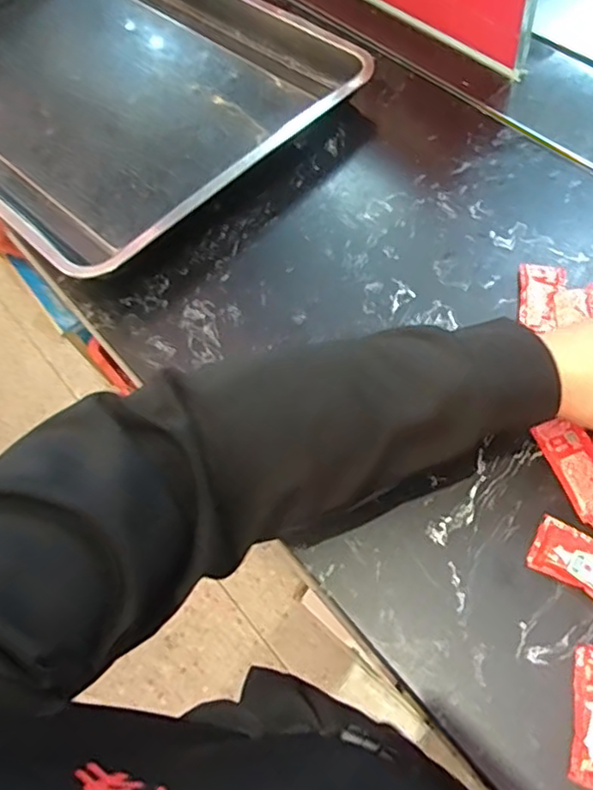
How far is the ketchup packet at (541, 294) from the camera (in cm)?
54.6
